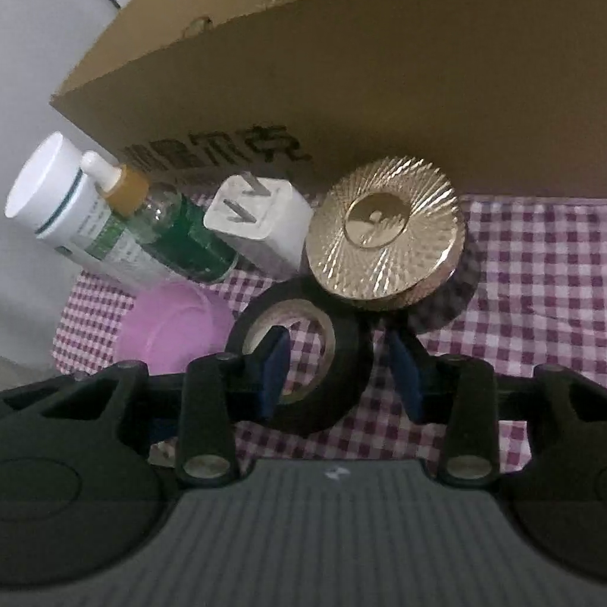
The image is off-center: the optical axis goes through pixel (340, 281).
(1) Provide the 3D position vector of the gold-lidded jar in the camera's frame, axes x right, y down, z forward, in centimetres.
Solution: (1.5, -0.3, 14.0)
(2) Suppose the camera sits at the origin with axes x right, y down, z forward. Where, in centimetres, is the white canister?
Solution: (-13.6, -2.1, 18.0)
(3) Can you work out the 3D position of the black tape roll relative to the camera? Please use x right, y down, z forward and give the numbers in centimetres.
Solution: (-0.7, 5.3, 13.7)
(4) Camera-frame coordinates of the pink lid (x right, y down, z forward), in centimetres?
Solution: (-8.1, 4.0, 21.1)
